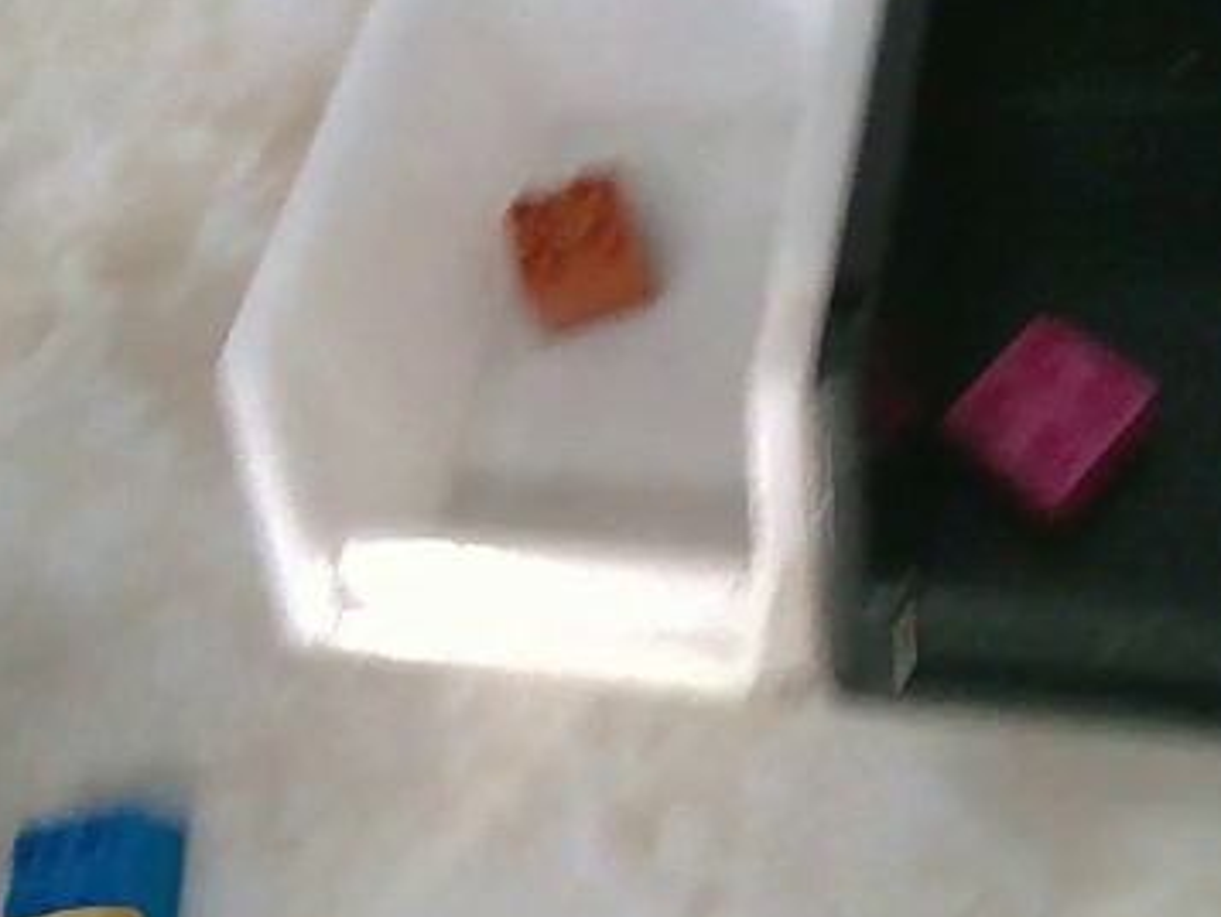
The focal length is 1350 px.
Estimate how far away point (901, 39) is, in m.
0.26
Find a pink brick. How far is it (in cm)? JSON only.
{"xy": [1055, 419], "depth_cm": 27.8}
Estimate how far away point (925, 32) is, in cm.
26.3
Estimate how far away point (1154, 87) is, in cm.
32.5
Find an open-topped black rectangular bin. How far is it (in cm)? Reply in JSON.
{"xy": [1215, 80], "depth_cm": 32.2}
